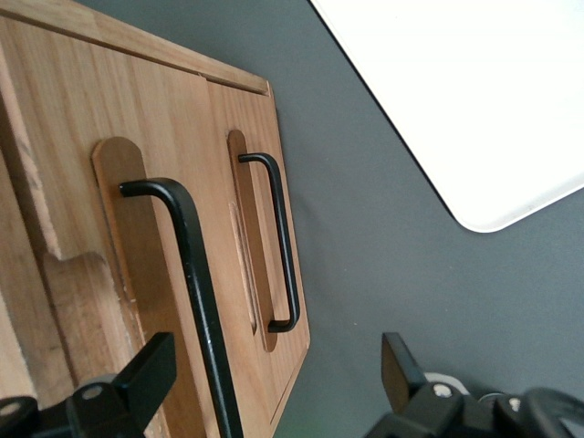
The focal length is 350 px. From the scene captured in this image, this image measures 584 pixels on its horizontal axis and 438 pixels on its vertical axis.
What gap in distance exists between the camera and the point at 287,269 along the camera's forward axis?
1.051ft

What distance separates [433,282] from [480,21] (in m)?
0.28

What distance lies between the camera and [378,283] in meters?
0.44

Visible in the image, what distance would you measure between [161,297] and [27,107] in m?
0.10

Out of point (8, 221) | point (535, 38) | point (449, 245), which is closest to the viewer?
point (8, 221)

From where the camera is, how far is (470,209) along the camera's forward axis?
1.264 feet

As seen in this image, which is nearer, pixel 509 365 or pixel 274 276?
pixel 274 276

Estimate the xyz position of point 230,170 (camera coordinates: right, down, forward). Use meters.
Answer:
(-0.055, -0.041, 0.293)

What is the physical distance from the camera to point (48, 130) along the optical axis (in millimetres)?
136

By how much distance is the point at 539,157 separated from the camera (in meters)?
0.36

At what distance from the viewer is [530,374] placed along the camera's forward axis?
41.5 centimetres

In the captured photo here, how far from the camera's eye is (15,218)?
0.425 feet

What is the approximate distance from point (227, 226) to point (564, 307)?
38.0 cm

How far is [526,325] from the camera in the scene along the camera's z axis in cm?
40.3

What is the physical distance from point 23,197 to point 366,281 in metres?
0.38

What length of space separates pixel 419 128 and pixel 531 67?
0.379ft

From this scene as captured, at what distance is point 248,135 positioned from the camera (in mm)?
335

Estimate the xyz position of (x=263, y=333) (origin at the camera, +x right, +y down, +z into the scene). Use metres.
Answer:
(-0.031, 0.107, 0.328)

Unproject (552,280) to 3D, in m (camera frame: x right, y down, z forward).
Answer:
(0.282, 0.067, 0.384)

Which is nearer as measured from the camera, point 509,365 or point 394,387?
point 394,387

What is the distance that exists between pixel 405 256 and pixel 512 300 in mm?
128

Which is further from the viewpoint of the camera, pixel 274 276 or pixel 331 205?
pixel 331 205

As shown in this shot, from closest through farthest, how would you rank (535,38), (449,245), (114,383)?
(114,383)
(535,38)
(449,245)
